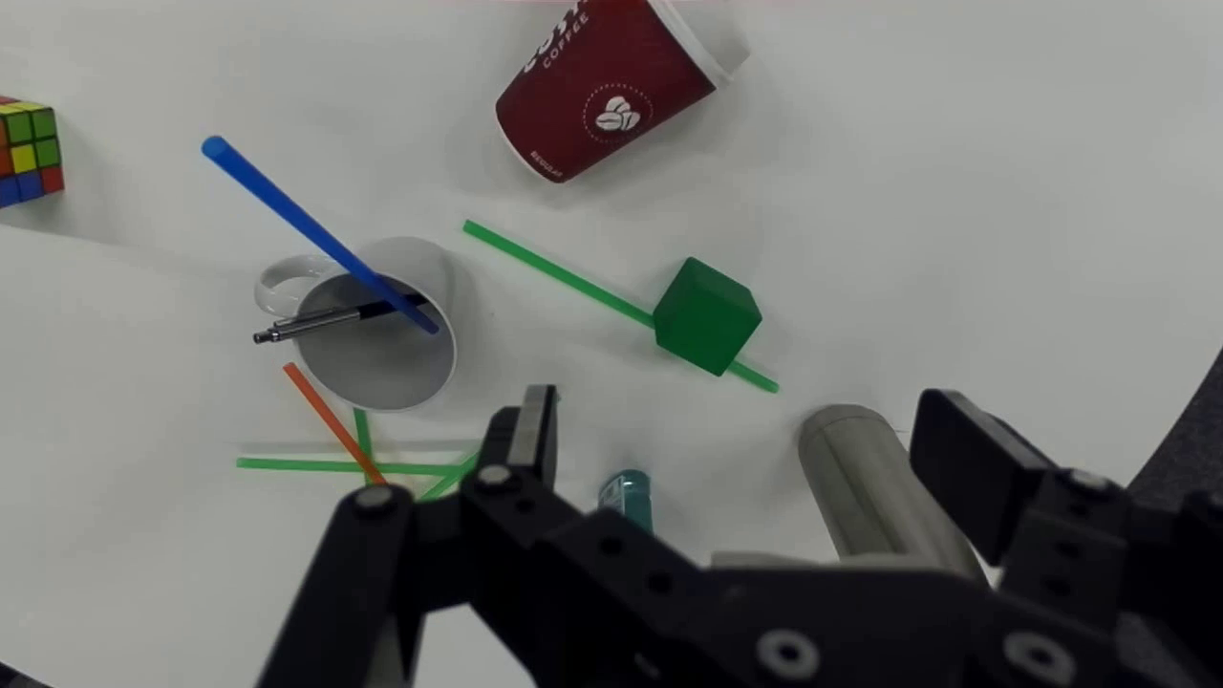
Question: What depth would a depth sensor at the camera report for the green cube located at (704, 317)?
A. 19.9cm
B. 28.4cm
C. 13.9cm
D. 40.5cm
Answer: D.

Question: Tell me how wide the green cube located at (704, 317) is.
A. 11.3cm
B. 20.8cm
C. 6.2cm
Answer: C.

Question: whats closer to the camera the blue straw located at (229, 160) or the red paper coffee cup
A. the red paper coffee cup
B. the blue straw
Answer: B.

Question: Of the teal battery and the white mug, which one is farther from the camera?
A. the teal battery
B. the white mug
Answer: A.

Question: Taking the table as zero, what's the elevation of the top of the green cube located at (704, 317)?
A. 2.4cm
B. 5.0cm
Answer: B.

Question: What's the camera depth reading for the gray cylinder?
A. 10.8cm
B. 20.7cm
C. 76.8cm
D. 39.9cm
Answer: D.

